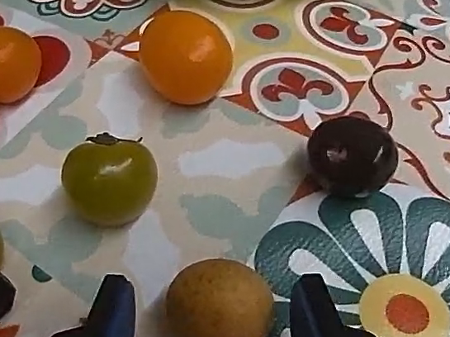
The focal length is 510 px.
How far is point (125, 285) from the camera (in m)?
0.12
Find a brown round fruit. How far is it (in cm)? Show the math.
Pixel: (220, 307)
Edges: (166, 308), (272, 308)
Apparent size = 272 − 166 = 106 px
Physical size ≈ 2.6 cm
Distance = focal length × physical size ÷ apparent size = 510 × 2.6 ÷ 106 = 12.5 cm
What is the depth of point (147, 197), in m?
0.15
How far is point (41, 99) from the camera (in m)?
0.19
